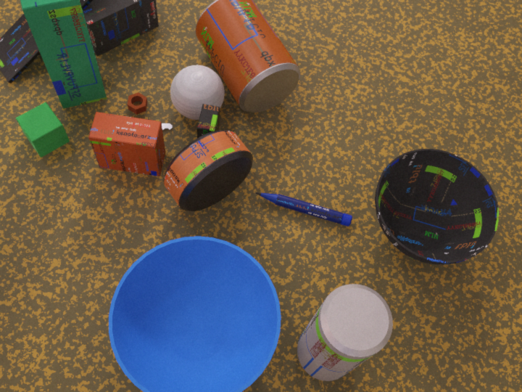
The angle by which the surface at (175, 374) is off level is 39 deg.
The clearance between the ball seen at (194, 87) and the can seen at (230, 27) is 0.3 centimeters.
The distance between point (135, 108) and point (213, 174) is 15.1 centimeters.
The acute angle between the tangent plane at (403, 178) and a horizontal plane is 58 deg.
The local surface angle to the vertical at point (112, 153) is 0 deg.
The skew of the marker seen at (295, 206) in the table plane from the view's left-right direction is 16 deg.
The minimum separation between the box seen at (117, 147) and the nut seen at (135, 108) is 4.1 centimeters.
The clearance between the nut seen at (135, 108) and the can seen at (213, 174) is 10.0 centimeters.
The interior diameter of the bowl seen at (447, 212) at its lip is 11.3 centimeters.
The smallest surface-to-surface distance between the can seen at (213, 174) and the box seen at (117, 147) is 2.3 centimeters.
